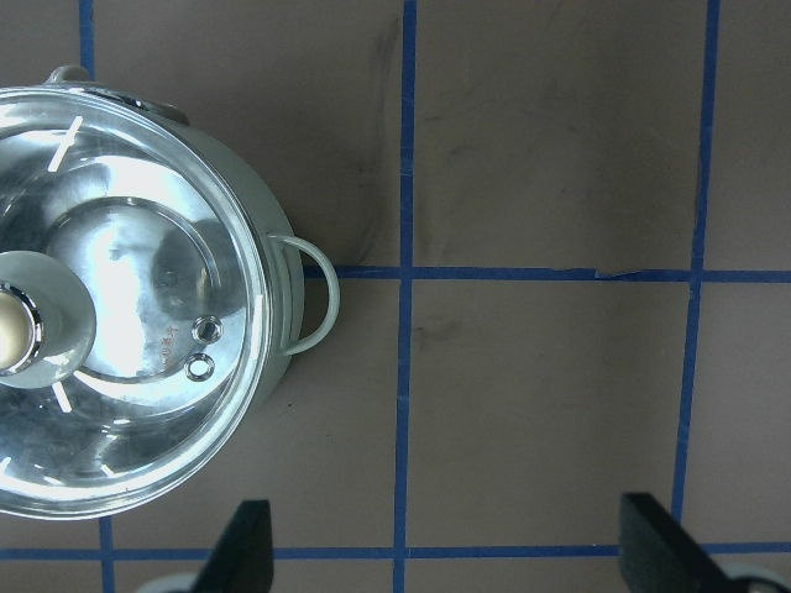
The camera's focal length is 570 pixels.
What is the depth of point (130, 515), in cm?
48.2
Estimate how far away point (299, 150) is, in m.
0.45
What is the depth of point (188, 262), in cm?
41.0
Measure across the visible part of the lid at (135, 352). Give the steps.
Physical size: about 22.8 cm
Endpoints: (135, 111), (135, 504)
Size in pixels = 504 - 111 = 393 px
